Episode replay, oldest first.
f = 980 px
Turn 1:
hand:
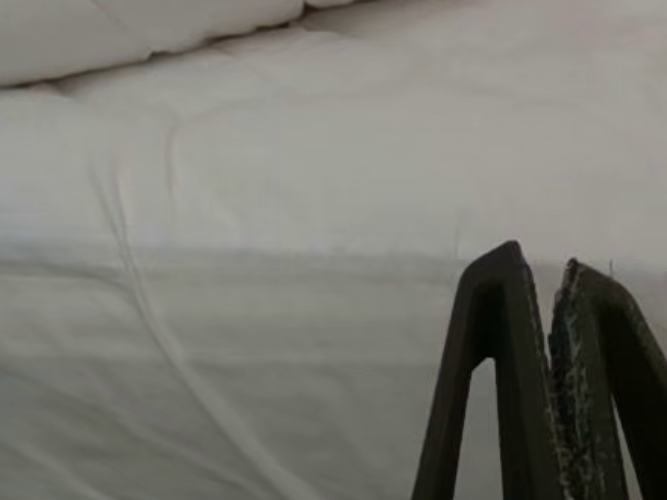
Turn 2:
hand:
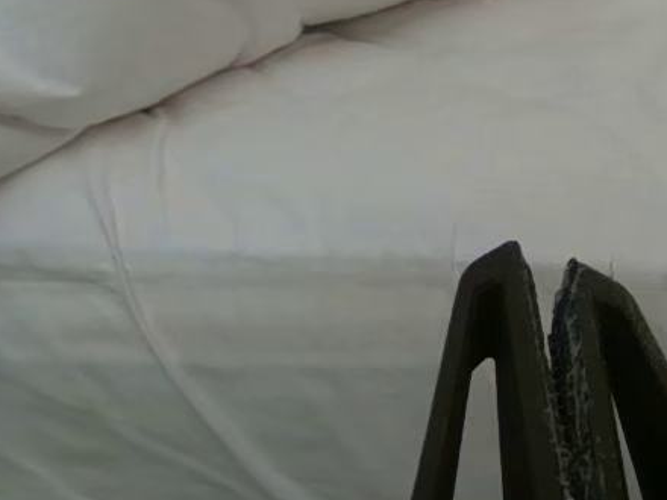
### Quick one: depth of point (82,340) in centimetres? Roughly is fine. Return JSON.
{"result_cm": 54}

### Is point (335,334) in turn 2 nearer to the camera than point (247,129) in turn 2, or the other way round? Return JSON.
{"result": "point (335,334) in turn 2"}

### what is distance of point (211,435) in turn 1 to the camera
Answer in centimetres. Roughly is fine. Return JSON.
{"result_cm": 55}

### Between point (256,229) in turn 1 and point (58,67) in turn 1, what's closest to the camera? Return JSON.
{"result": "point (256,229) in turn 1"}

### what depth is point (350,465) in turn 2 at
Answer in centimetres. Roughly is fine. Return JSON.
{"result_cm": 53}

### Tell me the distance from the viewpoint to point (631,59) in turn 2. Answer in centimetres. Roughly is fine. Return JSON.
{"result_cm": 65}

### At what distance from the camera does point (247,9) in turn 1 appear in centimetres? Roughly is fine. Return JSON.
{"result_cm": 71}

